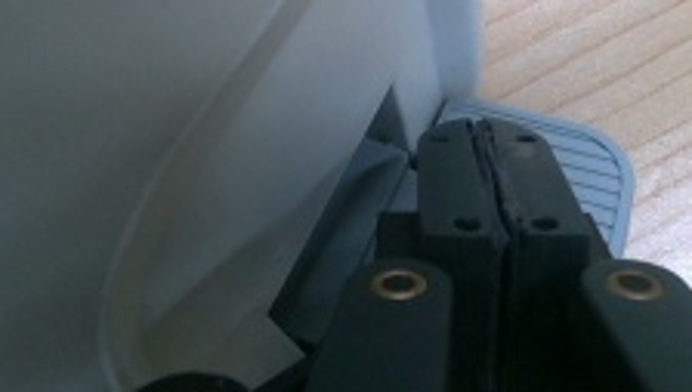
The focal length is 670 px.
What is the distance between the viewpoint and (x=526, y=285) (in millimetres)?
75

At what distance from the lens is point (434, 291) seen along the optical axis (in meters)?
0.067

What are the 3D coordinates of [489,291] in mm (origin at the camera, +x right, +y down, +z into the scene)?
(16, 11, 75)

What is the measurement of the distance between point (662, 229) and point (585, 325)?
6.0 cm

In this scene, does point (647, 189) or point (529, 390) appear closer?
point (529, 390)

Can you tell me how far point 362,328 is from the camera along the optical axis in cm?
6.3

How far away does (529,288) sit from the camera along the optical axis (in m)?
0.075

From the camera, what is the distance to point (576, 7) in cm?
14.7

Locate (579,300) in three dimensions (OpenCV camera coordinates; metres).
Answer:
(0.024, 0.011, 0.068)

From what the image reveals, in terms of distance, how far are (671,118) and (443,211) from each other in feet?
0.239

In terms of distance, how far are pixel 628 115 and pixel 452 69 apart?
0.044m

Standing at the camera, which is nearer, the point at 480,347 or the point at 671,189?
the point at 480,347

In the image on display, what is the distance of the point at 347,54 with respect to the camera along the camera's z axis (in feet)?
0.260

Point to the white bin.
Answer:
(63, 50)

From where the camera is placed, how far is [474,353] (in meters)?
0.076

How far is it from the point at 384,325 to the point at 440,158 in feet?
0.113

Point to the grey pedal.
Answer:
[573,168]

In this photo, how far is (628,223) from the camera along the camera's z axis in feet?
0.383
